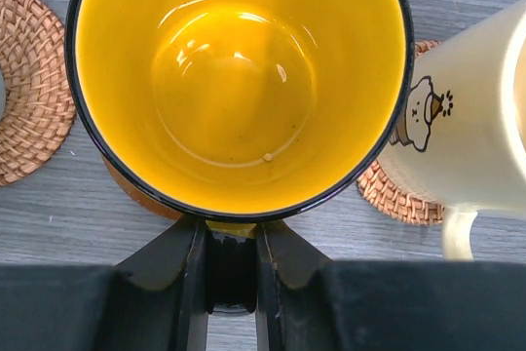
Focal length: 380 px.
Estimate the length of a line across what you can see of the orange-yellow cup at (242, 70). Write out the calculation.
Actual size ~ 8.5 cm
Edge pixels: (68, 70), (410, 70)
Size in pixels = 410 - 68 = 342 px
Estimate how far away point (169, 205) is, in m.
0.10
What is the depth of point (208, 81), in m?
0.16
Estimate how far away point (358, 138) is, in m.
0.10
